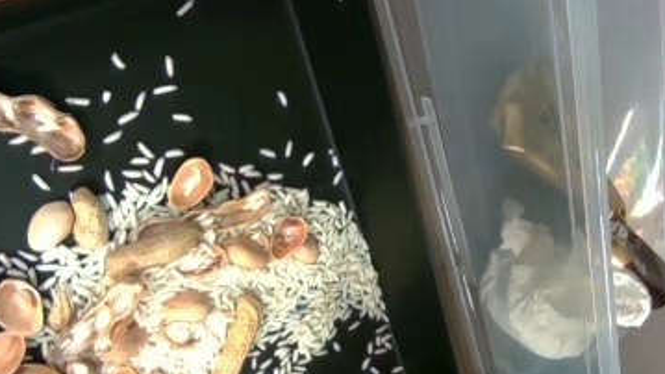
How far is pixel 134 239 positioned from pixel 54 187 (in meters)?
0.03

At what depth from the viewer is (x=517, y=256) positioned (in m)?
0.28

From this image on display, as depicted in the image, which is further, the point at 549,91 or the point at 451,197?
the point at 451,197

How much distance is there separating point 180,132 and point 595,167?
0.14m

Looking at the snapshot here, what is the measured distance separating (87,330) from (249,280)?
5.9cm

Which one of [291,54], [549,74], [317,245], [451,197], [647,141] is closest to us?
[549,74]

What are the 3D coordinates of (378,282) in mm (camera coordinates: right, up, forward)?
(22, -45, 279)

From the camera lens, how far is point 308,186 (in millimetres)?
248

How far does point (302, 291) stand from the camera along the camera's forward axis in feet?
0.85

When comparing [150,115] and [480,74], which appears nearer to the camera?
[150,115]

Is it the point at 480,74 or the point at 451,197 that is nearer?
the point at 480,74

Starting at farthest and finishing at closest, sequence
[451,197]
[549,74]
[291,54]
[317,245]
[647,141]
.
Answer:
[647,141] > [451,197] > [317,245] > [291,54] > [549,74]

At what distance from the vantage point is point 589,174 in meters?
0.19

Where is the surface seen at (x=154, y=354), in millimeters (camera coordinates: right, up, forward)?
(-66, -63, 231)

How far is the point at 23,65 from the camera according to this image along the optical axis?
0.19m

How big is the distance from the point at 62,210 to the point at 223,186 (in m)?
0.05

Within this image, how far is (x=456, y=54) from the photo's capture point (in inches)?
9.94

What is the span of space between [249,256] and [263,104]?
5.9cm

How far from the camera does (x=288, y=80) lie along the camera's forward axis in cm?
23.2

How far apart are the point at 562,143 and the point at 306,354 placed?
14.9 cm

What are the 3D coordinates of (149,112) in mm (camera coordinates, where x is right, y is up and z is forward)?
(-61, 25, 212)

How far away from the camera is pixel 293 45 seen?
0.751ft

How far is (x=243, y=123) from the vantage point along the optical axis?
0.747 feet
